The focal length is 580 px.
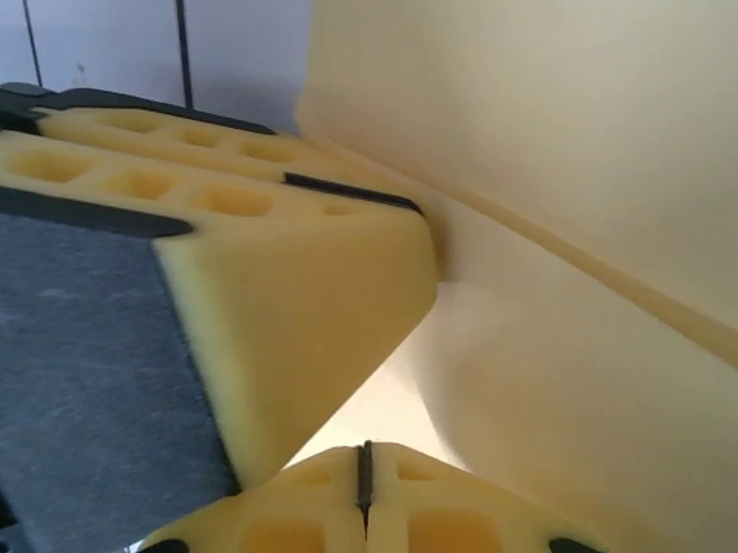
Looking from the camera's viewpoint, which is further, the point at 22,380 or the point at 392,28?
the point at 392,28

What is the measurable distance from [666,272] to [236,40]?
92 millimetres

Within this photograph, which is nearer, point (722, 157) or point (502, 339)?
point (722, 157)

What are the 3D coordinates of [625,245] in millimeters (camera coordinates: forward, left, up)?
(75, -33, 4)

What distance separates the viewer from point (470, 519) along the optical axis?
0.234 ft

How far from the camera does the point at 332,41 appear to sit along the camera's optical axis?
0.328 ft

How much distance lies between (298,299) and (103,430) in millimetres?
28

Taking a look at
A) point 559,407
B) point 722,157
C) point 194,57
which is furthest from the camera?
point 194,57

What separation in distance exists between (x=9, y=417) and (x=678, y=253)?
8.3 centimetres

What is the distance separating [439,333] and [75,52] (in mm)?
147

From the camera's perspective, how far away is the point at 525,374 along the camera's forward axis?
0.09 m

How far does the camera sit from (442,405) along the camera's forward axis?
0.350 feet

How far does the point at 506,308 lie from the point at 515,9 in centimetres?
4.3

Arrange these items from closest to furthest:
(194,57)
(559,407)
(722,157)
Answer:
(722,157)
(559,407)
(194,57)

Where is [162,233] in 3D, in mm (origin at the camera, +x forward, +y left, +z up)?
(61, 22, 5)

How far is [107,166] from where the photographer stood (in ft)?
0.25

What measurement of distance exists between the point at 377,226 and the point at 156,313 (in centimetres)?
3.1

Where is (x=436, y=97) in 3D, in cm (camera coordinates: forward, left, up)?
(8.8, -1.0, 2.7)

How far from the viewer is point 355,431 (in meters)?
0.13

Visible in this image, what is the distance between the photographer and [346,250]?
7.4 cm

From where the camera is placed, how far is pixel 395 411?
116 millimetres

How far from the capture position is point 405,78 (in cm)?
9.1

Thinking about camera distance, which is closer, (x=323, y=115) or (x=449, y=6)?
(x=449, y=6)
